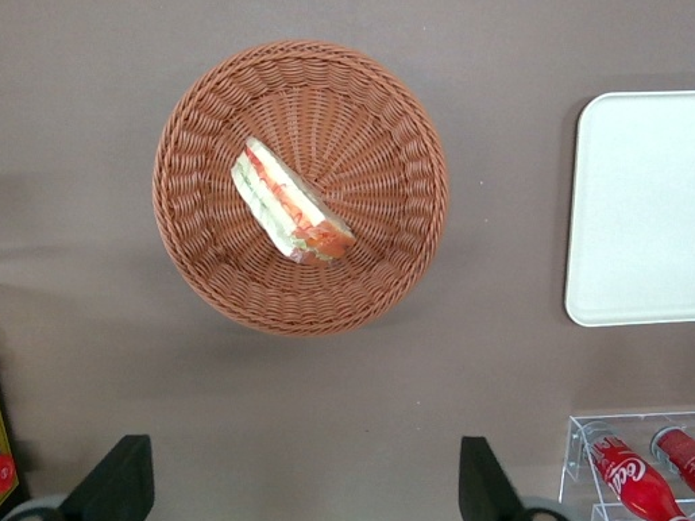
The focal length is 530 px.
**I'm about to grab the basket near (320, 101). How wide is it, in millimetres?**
290 mm.

